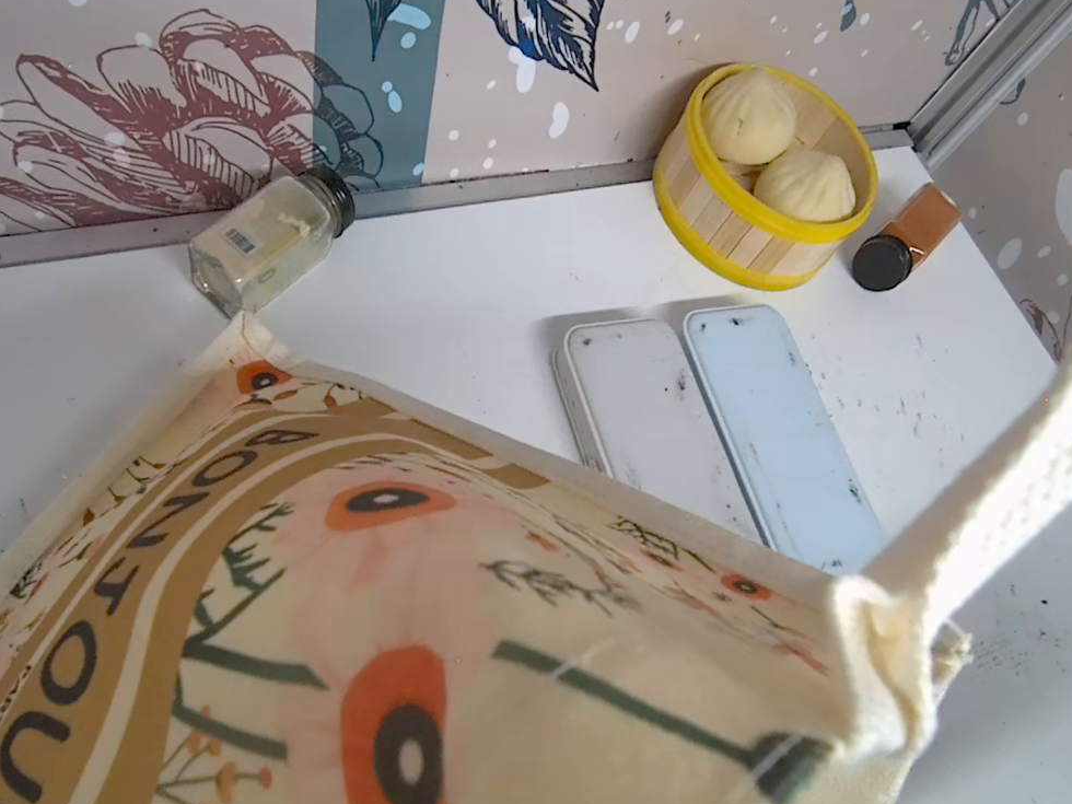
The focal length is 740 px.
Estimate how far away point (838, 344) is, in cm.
60.0
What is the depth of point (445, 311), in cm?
51.1
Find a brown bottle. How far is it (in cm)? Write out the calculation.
Location: (890, 254)
Edges: (859, 285), (947, 197)
Apparent size = sqrt((947 - 859)^2 + (285 - 197)^2) = 124 px
Actual size: about 11.0 cm
Depth = focal length * actual size / apparent size = 740 * 11.0 / 124 = 65.6 cm
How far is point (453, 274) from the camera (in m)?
0.53
